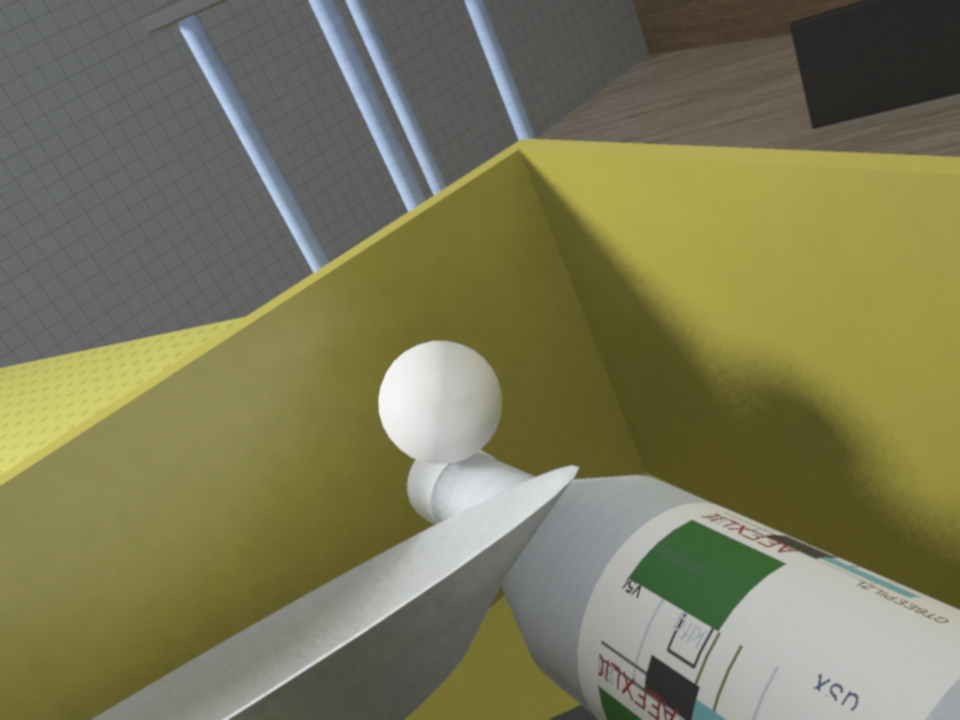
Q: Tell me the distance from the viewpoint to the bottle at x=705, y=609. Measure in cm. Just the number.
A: 18.0
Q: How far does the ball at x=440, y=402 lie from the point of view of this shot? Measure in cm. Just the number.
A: 27.1
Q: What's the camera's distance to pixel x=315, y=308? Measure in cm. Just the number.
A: 31.2
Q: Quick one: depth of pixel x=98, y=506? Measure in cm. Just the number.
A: 28.7
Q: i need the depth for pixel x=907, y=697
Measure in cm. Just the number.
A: 14.6
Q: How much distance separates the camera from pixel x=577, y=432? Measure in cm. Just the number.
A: 39.2
